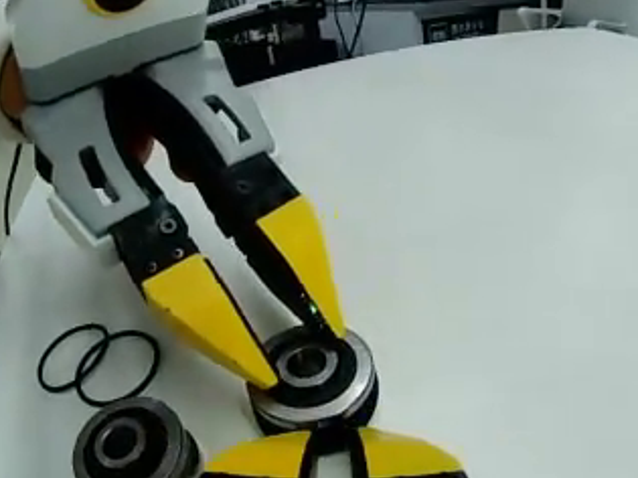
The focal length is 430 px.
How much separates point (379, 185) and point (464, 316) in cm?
12.6

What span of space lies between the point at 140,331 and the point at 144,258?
0.08 m

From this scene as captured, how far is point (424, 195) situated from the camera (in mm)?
250

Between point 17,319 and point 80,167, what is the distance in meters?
0.15

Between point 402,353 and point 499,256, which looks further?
point 499,256

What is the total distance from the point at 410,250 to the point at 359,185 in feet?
0.27

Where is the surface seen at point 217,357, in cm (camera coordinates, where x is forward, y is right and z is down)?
(12.5, -3.1, 3.6)

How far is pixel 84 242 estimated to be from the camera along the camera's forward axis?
0.407 ft

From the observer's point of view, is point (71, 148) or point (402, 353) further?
point (402, 353)

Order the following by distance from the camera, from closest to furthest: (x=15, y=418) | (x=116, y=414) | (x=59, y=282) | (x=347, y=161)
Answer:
(x=116, y=414), (x=15, y=418), (x=59, y=282), (x=347, y=161)

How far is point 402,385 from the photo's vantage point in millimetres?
143

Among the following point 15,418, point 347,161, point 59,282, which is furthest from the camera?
point 347,161

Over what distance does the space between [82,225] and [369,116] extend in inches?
12.40

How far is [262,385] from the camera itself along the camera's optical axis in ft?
0.41

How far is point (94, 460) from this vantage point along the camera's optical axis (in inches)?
4.31

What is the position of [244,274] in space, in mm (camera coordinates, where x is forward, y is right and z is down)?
(214, -38, 18)

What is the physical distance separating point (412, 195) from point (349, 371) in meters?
0.15

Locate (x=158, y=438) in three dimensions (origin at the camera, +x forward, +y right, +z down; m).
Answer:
(0.117, -0.050, 0.062)

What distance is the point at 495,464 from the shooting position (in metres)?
0.11

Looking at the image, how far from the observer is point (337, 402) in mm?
122

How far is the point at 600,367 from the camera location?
0.417 feet

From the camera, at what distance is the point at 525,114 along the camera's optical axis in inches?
13.48
